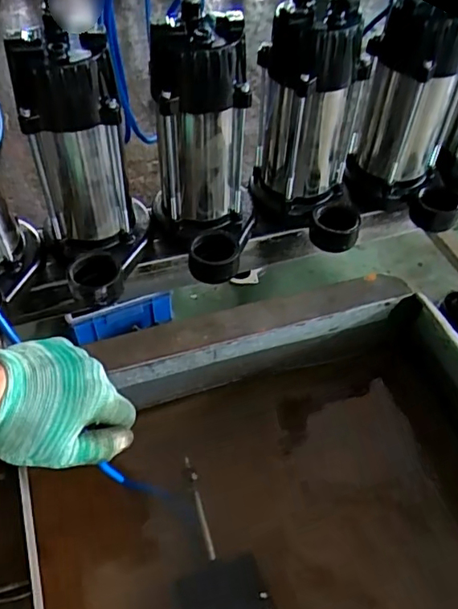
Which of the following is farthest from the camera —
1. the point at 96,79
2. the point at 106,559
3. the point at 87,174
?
the point at 106,559

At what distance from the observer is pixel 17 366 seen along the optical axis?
1.402ft

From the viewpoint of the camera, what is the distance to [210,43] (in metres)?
0.485

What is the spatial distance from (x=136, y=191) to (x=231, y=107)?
0.220 meters

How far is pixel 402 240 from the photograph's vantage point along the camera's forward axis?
1.878 metres

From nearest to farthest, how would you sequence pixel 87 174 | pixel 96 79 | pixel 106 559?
pixel 96 79
pixel 87 174
pixel 106 559

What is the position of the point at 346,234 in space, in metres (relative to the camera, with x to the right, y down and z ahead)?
(0.133, -0.079, 0.609)

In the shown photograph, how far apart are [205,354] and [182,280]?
132mm

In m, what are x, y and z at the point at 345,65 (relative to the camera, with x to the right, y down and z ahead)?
(0.114, -0.234, 0.526)

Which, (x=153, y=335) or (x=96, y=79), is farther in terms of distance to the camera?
(x=153, y=335)

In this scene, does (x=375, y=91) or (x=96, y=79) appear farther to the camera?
(x=375, y=91)

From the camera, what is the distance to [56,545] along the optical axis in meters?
0.609

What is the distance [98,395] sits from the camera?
0.432 meters

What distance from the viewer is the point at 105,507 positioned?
0.622 metres

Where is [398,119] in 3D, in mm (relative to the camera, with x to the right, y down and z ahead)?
(197, -215, 628)

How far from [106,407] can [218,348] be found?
0.160m

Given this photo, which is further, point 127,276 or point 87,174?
point 127,276

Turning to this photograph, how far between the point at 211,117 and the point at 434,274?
1469mm

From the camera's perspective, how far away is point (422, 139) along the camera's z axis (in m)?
0.643

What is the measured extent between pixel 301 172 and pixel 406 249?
1.328 metres

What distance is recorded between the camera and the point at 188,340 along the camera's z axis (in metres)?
0.560

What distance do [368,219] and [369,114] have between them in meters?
0.132

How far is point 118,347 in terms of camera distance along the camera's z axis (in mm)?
546
